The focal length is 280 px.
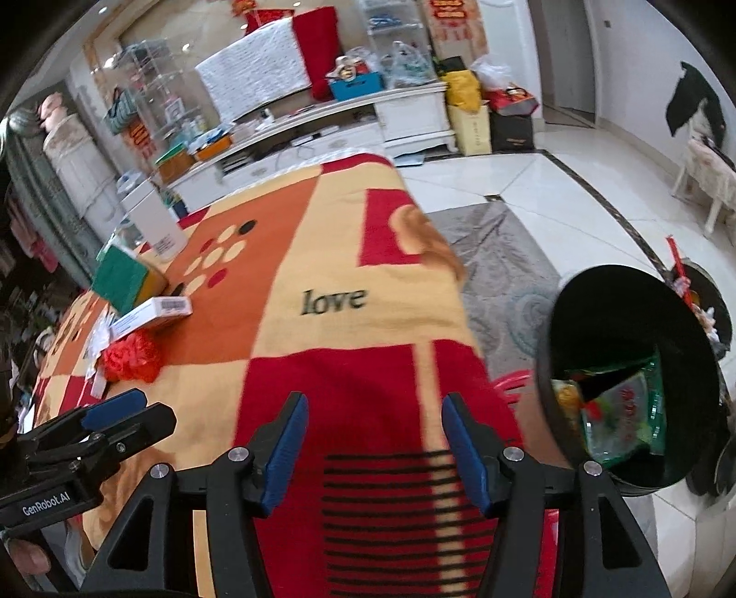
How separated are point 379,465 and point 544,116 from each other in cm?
324.2

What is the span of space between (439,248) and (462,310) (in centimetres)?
7.6

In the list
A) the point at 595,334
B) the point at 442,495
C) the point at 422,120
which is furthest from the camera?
the point at 422,120

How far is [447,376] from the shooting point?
0.166 metres

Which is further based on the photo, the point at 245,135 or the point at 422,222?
the point at 245,135

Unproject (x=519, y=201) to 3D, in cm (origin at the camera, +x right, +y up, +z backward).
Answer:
(65.4, 55.2, -103.8)

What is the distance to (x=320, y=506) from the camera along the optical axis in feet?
0.434

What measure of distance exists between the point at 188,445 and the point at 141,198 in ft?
1.303

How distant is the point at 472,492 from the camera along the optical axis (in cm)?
7.1

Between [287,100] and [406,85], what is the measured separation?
85.7 centimetres

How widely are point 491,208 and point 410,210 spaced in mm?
969

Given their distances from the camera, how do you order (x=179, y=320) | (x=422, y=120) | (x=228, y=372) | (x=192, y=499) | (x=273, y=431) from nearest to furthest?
1. (x=192, y=499)
2. (x=273, y=431)
3. (x=228, y=372)
4. (x=179, y=320)
5. (x=422, y=120)

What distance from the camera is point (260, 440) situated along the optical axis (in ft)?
0.277

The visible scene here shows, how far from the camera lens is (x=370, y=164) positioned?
1.247 ft

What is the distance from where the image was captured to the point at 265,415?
0.176 meters

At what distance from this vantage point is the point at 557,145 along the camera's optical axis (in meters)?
1.389

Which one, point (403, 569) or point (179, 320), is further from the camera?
point (179, 320)

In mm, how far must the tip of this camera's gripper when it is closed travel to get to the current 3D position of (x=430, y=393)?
46

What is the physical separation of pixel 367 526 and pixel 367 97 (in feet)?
5.730

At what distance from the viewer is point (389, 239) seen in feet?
0.834

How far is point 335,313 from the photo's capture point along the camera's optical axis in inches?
8.45

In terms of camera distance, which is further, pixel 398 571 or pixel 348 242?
pixel 348 242

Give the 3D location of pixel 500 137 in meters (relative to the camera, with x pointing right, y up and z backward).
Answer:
(0.802, 1.166, -1.325)

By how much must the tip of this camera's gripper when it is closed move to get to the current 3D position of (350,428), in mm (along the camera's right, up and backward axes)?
(-12, -22, -28)

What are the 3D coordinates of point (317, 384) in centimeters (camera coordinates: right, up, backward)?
(-3.4, -3.7, -18.0)

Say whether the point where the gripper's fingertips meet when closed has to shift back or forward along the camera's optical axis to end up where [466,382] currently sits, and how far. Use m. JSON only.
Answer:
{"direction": "forward", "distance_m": 0.033}

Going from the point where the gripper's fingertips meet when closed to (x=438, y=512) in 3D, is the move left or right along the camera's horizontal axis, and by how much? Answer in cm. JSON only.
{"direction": "right", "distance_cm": 3.3}
